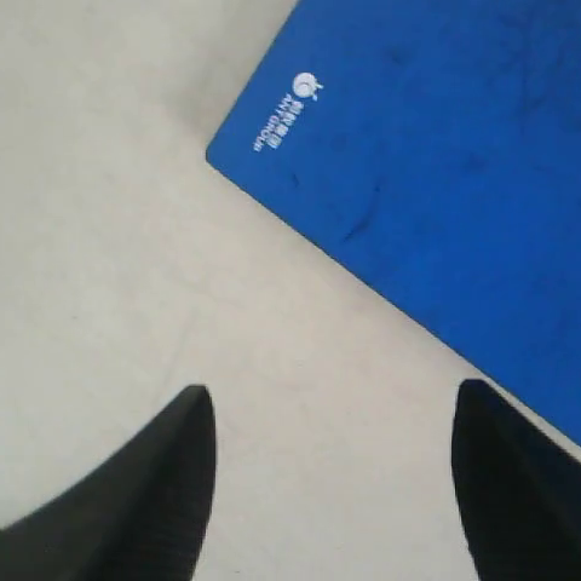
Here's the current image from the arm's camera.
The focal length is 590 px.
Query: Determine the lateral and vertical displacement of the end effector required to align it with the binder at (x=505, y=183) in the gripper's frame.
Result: right 0.064 meters; up 0.025 meters
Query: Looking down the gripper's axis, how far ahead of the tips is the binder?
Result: roughly 0.109 meters
